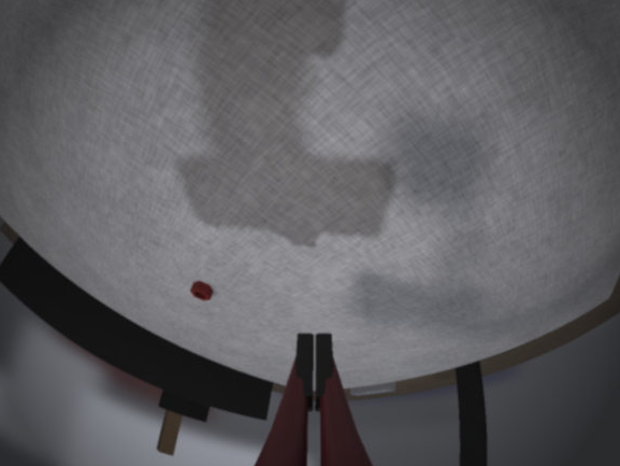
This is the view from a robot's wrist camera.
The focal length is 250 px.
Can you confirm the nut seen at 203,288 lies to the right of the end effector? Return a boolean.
false
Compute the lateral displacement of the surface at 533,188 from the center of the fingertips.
right 0.134 metres
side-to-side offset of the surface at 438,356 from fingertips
right 0.191 metres
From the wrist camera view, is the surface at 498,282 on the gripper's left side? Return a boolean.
false
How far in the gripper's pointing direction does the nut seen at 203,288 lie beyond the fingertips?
~0.093 metres
